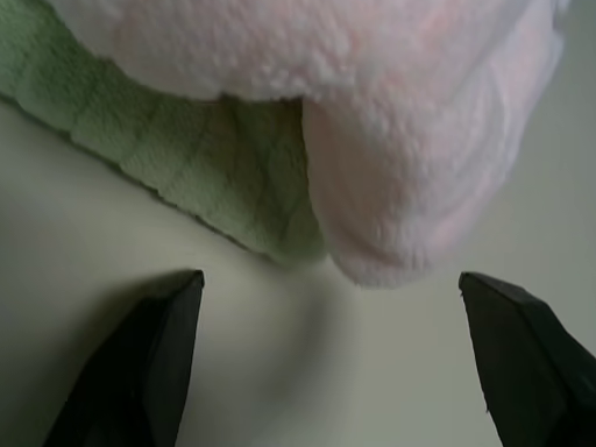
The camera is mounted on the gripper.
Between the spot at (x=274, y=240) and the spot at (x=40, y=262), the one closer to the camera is the spot at (x=40, y=262).
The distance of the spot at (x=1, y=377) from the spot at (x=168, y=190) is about 6 centimetres.
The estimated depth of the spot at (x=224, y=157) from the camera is 12 centimetres.
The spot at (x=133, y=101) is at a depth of 11 centimetres.
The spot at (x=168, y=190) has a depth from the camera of 12 centimetres.
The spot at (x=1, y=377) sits 9 centimetres from the camera.
